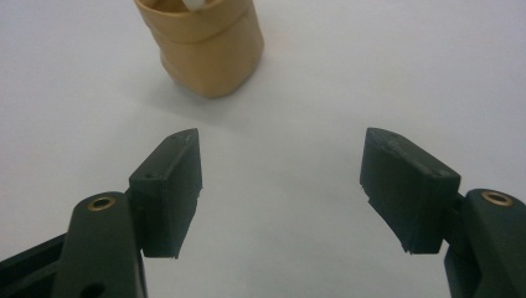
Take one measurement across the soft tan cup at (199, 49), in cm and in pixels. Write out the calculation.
Actual size: about 8.0 cm
Edges: (160, 49), (262, 49)
Apparent size = 262 - 160 = 102 px
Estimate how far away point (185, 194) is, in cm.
8.5
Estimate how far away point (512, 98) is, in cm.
20.9
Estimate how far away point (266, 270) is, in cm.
15.6
